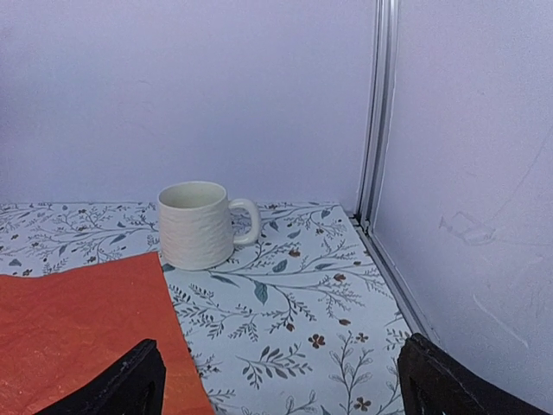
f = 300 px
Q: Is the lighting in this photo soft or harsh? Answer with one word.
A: Soft
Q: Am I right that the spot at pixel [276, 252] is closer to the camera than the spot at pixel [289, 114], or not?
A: yes
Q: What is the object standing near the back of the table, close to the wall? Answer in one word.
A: Mug
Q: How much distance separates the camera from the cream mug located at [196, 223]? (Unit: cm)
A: 32.5cm
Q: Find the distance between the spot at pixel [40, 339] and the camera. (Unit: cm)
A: 21.6cm
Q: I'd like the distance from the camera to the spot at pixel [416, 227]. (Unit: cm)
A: 38.7cm
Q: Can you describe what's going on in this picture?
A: A cream-colored mug with a textured surface stands on a white surface patterned with leafy branches and small brown flowers. A flat orange-red sheet lies at the left, and pale, lavender-tinted walls or panels rise behind and to the right. Two dark gripper fingers poke in at the bottom of the view.
